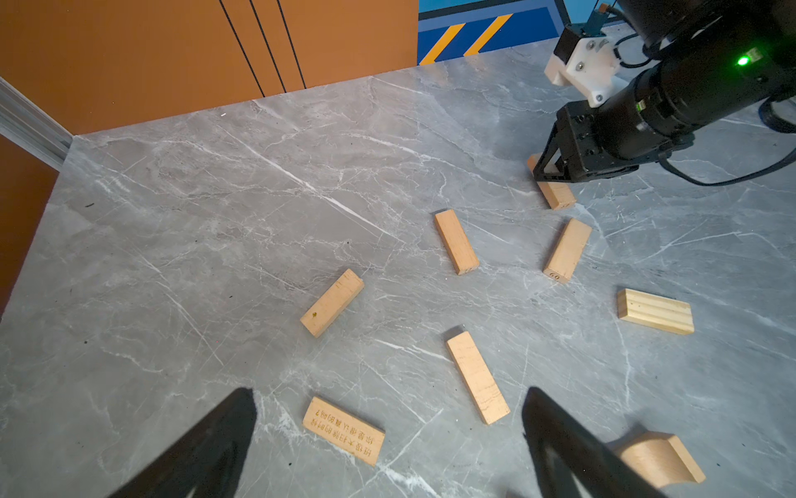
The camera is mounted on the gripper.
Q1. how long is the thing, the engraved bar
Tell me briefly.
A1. In the real world, the longest dimension of the engraved bar is about 7.5 centimeters.

